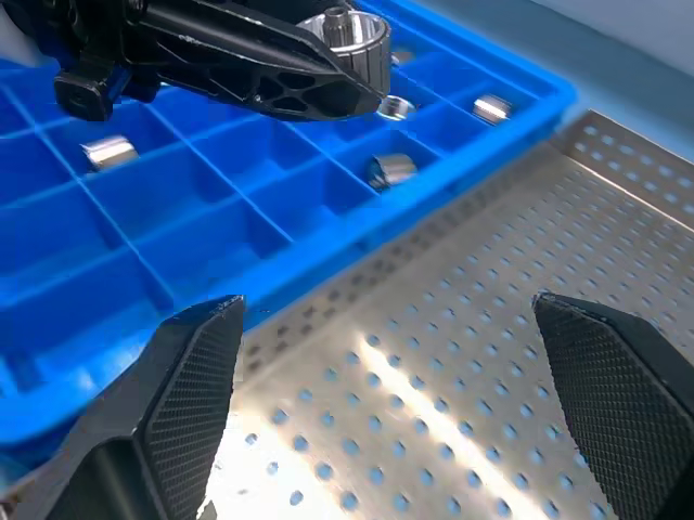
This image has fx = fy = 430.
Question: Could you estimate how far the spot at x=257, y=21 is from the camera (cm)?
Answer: 13.1 centimetres.

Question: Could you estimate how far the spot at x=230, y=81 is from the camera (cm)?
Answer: 14.4 centimetres.

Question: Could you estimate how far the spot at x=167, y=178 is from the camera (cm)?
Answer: 24.5 centimetres.

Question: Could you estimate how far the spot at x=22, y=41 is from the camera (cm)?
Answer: 13.6 centimetres.

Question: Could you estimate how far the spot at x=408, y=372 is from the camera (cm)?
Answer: 22.0 centimetres.

